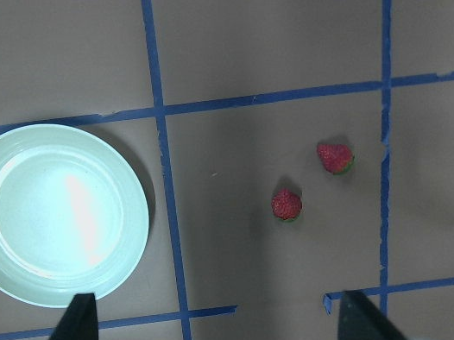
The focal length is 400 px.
Operator: Left or right: which way does the pale green plate near [53, 210] travel to reach the strawberry near [337, 158] in this shot?
Robot: right
Operator: The strawberry near [337, 158] doesn't move. Which direction in the frame, up or down, does the pale green plate near [53, 210] have to travel to reach it?
Robot: up
